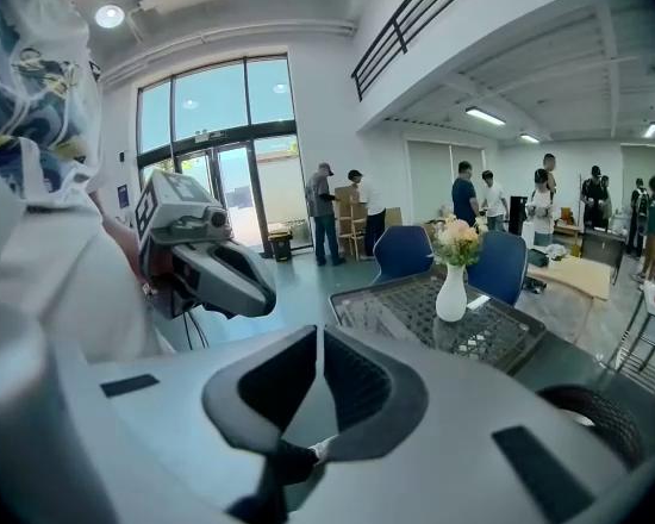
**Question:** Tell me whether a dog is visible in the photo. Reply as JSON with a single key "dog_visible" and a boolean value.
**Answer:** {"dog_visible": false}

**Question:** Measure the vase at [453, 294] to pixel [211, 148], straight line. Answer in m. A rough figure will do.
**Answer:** 4.5 meters

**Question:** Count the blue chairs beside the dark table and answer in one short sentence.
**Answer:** There are two blue chairs beside the dark table.

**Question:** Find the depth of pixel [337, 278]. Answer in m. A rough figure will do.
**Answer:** 2.8 meters

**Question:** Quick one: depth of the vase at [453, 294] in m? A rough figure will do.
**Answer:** 0.5 meters

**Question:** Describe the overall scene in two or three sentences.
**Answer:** This is a bright, white-walled indoor space with tall windows and a glass door, where several people are standing around in the background. A dark table with blue chairs holds some flowers, and gripper jaws fill the foreground. On the left, someone in light clothing is next to another grey and white gripper-like device.

